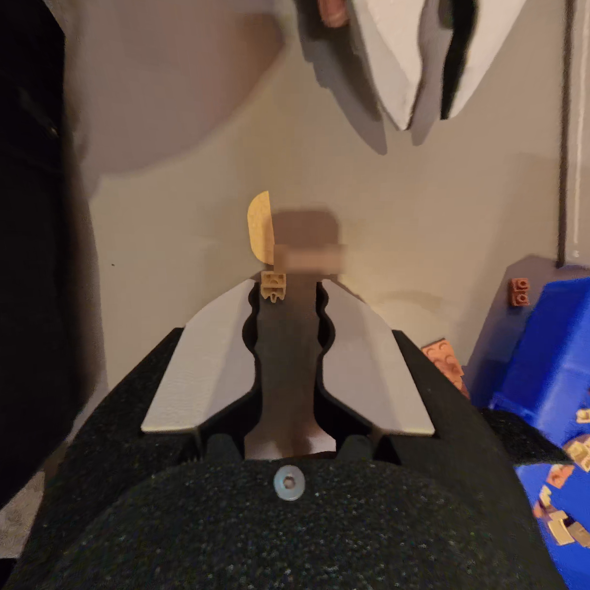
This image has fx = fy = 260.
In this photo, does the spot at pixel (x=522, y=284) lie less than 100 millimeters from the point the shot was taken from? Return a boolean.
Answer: False
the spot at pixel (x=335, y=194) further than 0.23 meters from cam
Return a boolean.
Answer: False
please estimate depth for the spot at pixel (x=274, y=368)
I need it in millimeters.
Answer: Estimated at 177 millimeters.
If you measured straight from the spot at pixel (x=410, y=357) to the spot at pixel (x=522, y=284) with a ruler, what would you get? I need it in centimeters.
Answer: Somewhere around 12.5 centimeters.
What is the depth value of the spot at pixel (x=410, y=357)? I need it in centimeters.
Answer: Approximately 8.4 centimeters.
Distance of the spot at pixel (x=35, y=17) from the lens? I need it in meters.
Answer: The camera is 0.164 meters from the spot at pixel (x=35, y=17).
